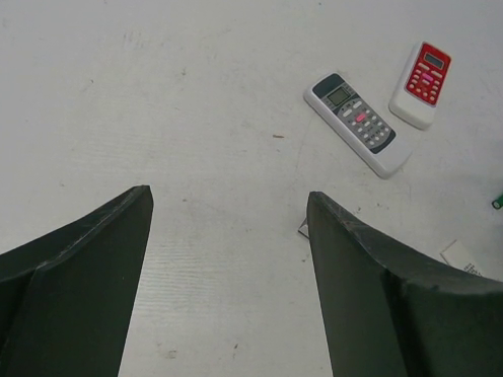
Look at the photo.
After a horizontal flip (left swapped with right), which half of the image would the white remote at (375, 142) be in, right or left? left
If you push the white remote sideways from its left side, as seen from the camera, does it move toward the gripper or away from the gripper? away from the gripper
